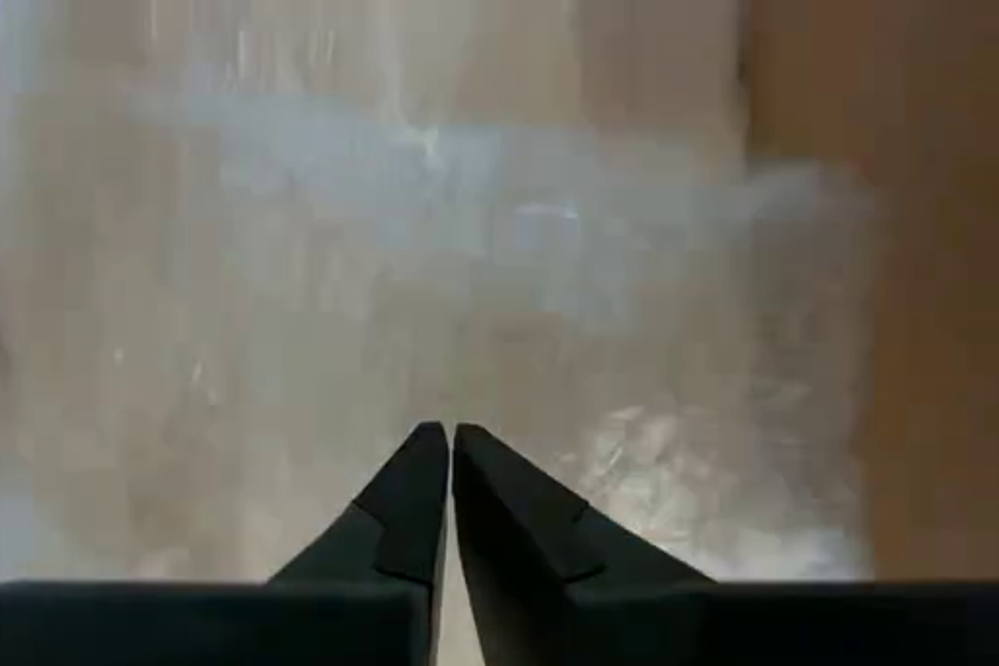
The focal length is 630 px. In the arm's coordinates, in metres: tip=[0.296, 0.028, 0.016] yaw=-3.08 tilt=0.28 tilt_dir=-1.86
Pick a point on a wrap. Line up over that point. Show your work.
Wrap: at (427, 332)
Where the gripper would land: (446, 427)
Error right in the picture ≈ -0.004 m
Error up in the picture ≈ 0.020 m
Picture right, in the arm's axes = (cos(yaw), sin(yaw)) = (cos(-3.08), sin(-3.08)) = (-0.998, -0.062)
Picture up, in the arm's axes = (-sin(yaw), cos(yaw)) = (0.062, -0.998)
Move = error right * picture right + error up * picture up = -0.004 * (-0.998, -0.062) + 0.020 * (0.062, -0.998) = (0.005, -0.020) m
Target = tip + move = (0.296, 0.028) + (0.005, -0.020) = (0.301, 0.008) m
Length of the move = sqrt(0.005^2 + (-0.020)^2) = 0.021 m
Lined up before the move (within 0.02 m)? 0.021 >= 0.02, so no
